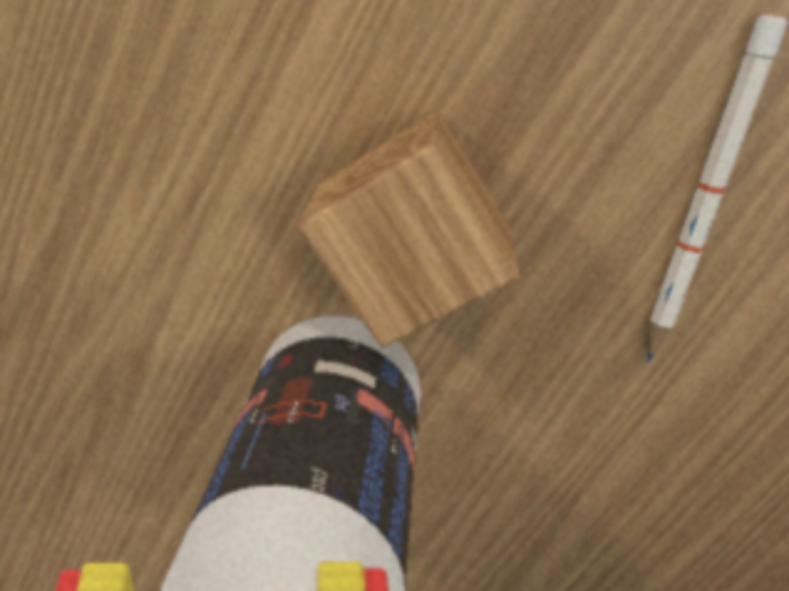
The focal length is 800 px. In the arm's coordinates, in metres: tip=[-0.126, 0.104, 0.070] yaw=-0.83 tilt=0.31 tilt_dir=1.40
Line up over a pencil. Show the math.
Pencil: pixel (715, 175)
Where the gripper would land: (334, 279)
Gap right in the picture ~ 0.099 m
Gap up in the picture ~ 0.024 m
Picture right, in the arm's axes = (cos(yaw), sin(yaw)) = (cos(-0.83), sin(-0.83)) = (0.675, -0.738)
Picture up, in the arm's axes = (-sin(yaw), cos(yaw)) = (0.738, 0.675)
Move = gap right * picture right + gap up * picture up = 0.099 * (0.675, -0.738) + 0.024 * (0.738, 0.675) = (0.085, -0.057) m
Goal = tip + move = (-0.126, 0.104) + (0.085, -0.057) = (-0.041, 0.047) m
Distance to move = sqrt(0.085**2 + (-0.057)**2) = 0.102 m
Lined up already (within 0.02 m)? 0.102 >= 0.02, so no
